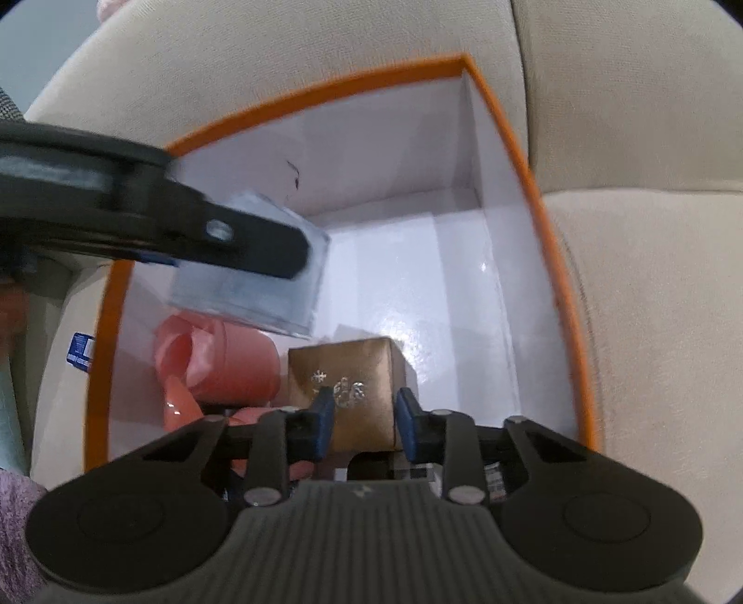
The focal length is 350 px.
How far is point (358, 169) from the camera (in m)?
0.213
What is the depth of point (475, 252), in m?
0.220
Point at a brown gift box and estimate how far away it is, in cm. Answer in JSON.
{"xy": [343, 366], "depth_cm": 13.0}
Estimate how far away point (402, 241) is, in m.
0.237
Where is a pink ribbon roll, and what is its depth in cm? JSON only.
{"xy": [231, 363], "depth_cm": 17.9}
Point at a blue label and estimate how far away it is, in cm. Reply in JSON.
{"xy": [81, 350], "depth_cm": 29.6}
